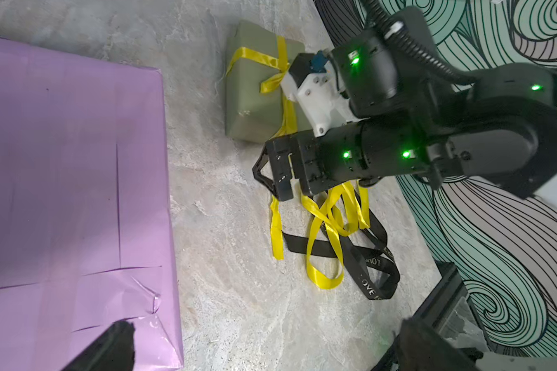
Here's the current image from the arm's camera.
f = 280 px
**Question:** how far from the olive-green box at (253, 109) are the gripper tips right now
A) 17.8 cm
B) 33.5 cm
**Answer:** B

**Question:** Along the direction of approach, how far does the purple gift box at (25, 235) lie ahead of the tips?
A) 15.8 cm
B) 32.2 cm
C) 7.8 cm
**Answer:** C

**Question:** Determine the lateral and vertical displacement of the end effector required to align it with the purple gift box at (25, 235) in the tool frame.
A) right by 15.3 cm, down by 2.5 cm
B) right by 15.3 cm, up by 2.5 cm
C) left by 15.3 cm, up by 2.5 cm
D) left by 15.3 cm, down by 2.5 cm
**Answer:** D

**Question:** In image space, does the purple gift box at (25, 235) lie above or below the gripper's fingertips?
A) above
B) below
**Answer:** A

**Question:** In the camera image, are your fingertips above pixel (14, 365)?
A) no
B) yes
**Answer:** B

